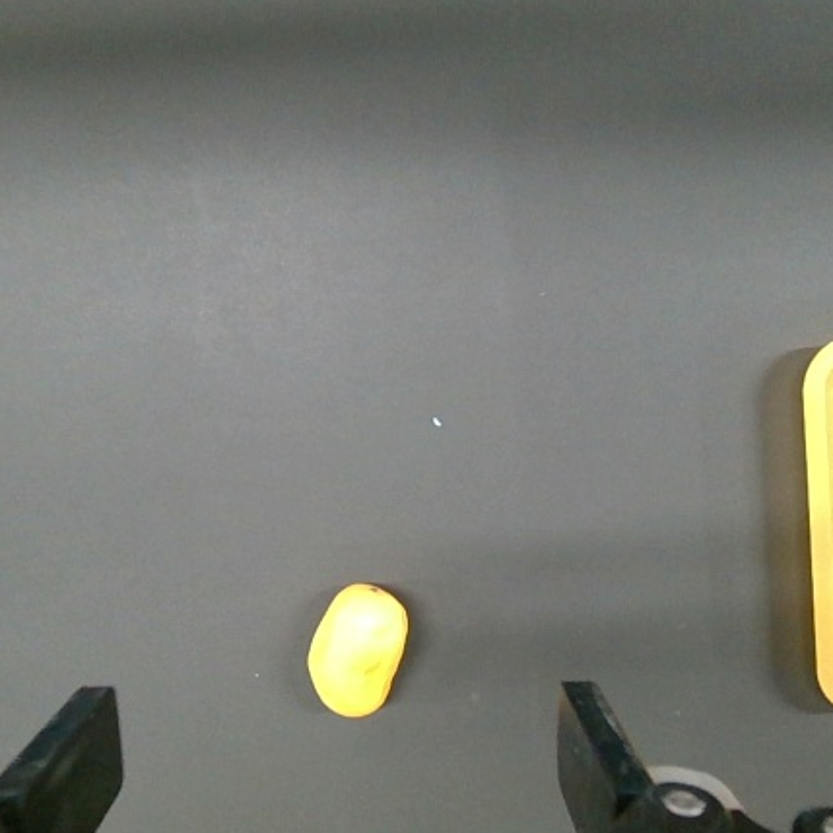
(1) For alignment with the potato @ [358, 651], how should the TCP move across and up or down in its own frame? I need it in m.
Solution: 0.010 m left / 0.097 m down
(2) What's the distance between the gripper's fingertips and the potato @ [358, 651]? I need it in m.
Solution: 0.331 m
